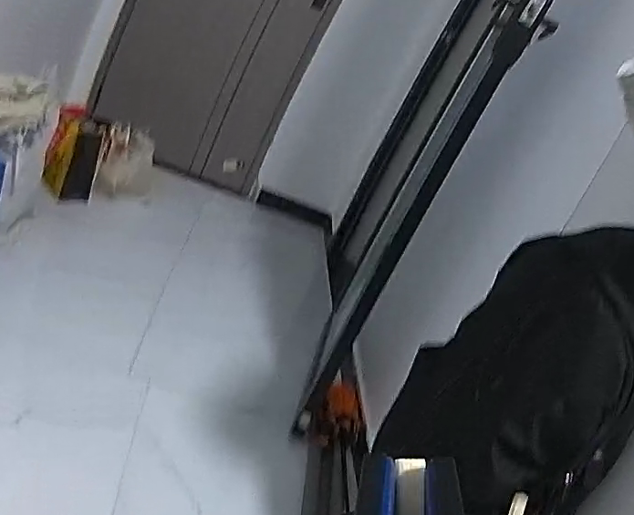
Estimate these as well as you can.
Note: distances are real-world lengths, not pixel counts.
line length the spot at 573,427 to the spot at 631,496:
13.1 cm
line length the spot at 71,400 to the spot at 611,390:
93.8 cm
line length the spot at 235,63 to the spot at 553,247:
197.6 cm
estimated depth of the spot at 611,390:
42.5 cm
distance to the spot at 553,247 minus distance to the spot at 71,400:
-44.4 cm
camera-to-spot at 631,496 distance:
46.3 cm
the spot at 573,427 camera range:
43.8 cm
